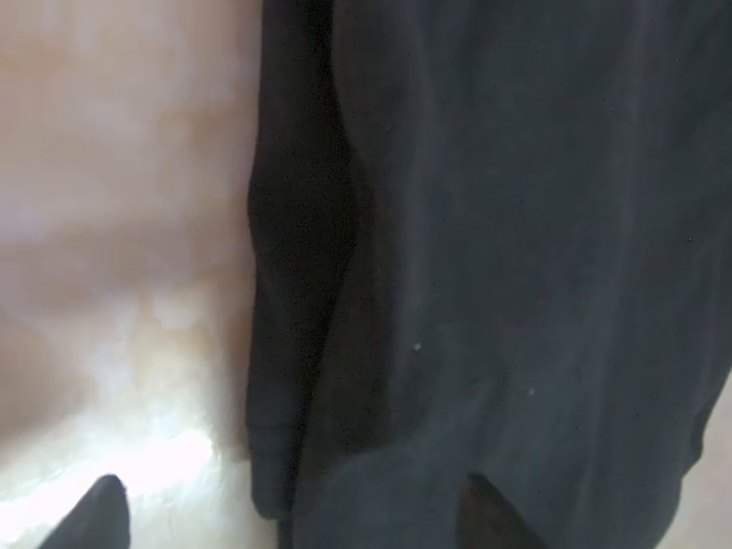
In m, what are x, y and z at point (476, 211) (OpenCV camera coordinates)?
(0.028, -0.016, 0.137)

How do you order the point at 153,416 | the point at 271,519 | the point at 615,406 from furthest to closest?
the point at 615,406
the point at 271,519
the point at 153,416

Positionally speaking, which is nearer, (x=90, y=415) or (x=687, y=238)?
(x=90, y=415)

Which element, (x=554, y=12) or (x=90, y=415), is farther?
(x=554, y=12)

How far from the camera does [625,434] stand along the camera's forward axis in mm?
242

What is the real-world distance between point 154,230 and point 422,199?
0.065 meters

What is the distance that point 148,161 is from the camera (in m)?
0.104

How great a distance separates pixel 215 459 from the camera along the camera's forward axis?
0.436 ft

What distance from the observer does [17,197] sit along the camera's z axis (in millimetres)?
90

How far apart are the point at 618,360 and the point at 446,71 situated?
15.1 cm

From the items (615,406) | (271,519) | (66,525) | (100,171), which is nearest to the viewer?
(66,525)

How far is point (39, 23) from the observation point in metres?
0.085

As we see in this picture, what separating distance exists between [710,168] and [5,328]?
26.6 cm

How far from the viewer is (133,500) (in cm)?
12.0

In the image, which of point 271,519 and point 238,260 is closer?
point 238,260

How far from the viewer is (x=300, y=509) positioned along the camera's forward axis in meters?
0.147

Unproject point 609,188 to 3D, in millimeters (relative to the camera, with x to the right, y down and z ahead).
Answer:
(74, -26, 168)

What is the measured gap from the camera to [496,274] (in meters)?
0.146

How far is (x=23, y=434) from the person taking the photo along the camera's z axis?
0.101 metres

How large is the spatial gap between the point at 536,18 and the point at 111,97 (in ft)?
0.344

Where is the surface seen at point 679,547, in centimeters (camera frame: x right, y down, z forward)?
(18.9, 15.4, 36.9)

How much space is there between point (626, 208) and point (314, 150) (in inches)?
4.54

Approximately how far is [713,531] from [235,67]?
17.62 inches
